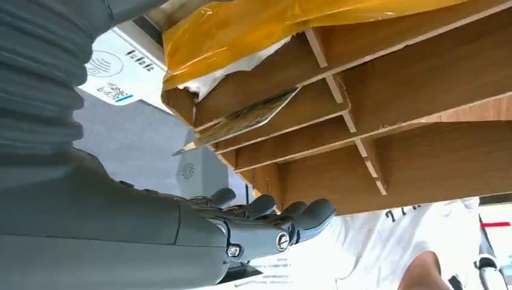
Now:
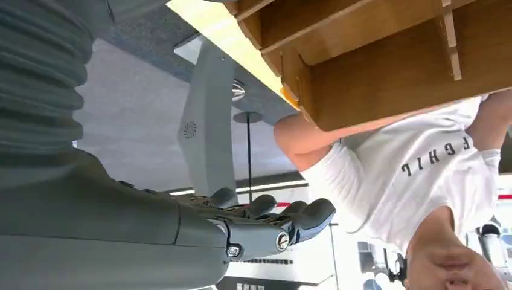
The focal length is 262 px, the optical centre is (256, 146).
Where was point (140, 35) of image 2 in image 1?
hidden
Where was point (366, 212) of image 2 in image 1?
[354, 258]
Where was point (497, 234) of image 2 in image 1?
[494, 267]
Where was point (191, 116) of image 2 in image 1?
[189, 157]
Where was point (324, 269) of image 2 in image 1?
out of view
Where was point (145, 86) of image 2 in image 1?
[145, 125]
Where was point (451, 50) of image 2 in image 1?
[375, 178]
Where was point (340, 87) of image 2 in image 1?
[304, 186]
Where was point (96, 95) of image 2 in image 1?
[97, 134]
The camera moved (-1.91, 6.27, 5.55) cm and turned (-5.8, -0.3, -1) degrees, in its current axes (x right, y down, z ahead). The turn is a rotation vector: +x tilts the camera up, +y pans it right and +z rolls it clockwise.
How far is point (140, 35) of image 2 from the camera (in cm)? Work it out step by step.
Match in image 1: hidden, so can't triangulate
Estimated depth ≈ 136.8 cm
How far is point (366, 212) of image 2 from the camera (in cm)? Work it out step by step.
Match in image 1: (354, 258)
Lens distortion: small
Without the rotation = (354, 258) rotated by (5.8, 0.3, 1) degrees = (350, 230)
Disparity in y = 230 - 212 = 18 px
Pixels from centre = 230 - 146 = 84 px
Depth = (focal length * move down - pixels from centre * move ahead) / disparity = (262 * 6.27 - 84 * 5.55) / 18 = (1642.74 - 466.2) / 18 = 1176.54 / 18 = 65.4 cm
